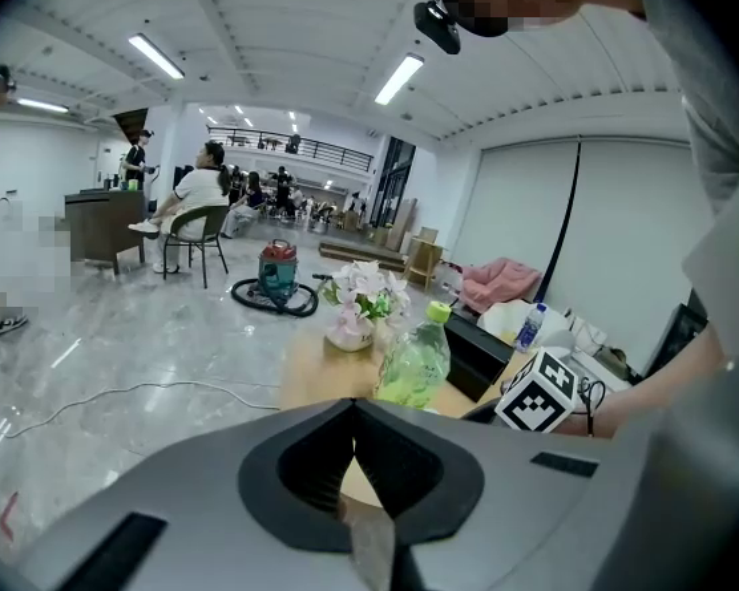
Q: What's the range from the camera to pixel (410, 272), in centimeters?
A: 349.2
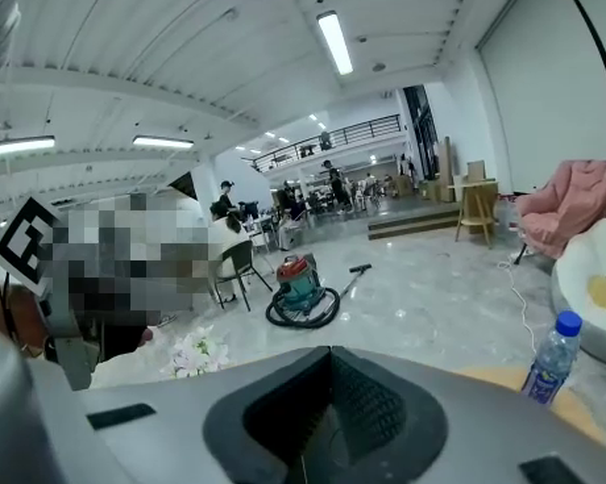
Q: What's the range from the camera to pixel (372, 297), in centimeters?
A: 155.4
